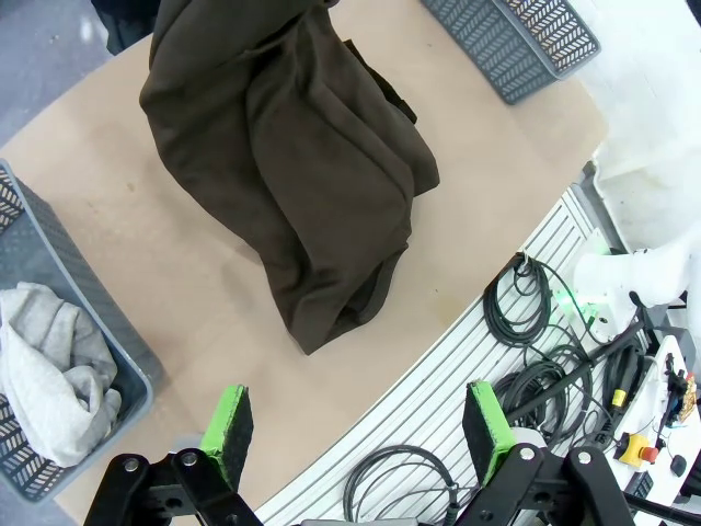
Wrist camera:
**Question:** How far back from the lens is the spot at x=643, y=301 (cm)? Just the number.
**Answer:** 62.6

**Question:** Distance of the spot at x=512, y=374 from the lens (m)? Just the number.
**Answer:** 0.719

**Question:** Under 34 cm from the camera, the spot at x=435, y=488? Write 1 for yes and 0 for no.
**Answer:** 0

